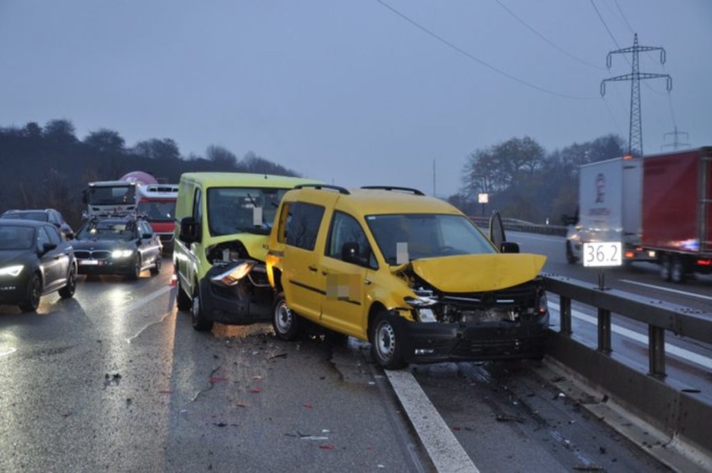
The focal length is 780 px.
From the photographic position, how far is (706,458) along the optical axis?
4988 mm

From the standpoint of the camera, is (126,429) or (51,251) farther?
(51,251)

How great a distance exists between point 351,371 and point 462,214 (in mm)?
2460

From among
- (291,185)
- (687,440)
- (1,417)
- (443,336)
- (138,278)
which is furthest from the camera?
(138,278)

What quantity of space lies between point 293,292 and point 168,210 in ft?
74.8

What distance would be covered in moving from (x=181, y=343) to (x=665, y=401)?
20.4ft

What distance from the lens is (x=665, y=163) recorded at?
774 inches

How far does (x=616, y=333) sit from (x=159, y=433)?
7.36 meters

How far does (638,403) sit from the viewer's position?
6.04 m

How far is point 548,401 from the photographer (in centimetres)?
700

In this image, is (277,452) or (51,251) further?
(51,251)

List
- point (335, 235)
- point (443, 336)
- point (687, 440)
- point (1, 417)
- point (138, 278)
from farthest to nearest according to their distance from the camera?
1. point (138, 278)
2. point (335, 235)
3. point (443, 336)
4. point (1, 417)
5. point (687, 440)

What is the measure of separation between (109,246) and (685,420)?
16028 millimetres

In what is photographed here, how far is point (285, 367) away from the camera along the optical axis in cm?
852

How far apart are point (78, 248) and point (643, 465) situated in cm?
1638

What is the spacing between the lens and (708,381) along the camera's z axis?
777cm

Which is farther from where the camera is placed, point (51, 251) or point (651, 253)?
point (651, 253)

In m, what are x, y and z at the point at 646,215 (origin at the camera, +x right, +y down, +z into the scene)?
(7.69, -0.55, 20.72)

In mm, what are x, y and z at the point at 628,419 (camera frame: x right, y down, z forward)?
(2125, 1433, 6105)

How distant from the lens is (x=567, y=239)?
26375mm

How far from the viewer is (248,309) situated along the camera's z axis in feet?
34.0

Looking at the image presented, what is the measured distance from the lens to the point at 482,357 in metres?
7.62

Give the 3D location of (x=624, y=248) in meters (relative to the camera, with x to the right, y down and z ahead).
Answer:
(7.50, 0.33, 21.88)
